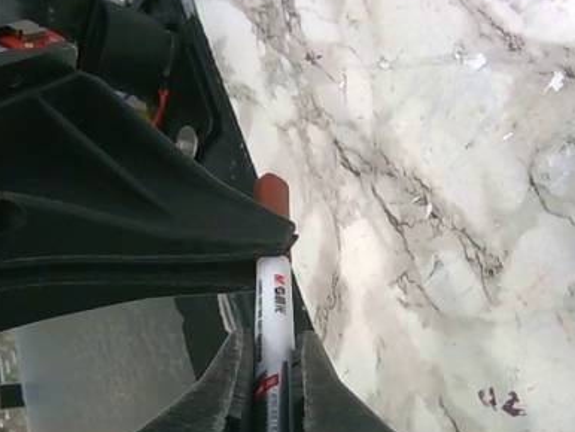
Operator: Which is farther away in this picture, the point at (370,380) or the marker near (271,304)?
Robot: The point at (370,380)
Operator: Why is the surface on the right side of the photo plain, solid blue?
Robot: The surface is not blue; it is whitish with dark, marble-like veining.
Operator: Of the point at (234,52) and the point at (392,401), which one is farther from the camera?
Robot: The point at (234,52)
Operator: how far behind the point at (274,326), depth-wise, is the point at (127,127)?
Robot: 1.3 inches
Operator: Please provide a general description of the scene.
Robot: A pen or marker with a white, printed barrel is seen close to the camera, beside large black mechanical parts. Dark gripper fingertips are visible at the bottom edge. A pale surface with dark, marble-like veining fills the right side of the view.
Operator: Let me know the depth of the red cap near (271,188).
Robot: 7.8 inches
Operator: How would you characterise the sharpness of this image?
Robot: Somewhat soft and grainy.
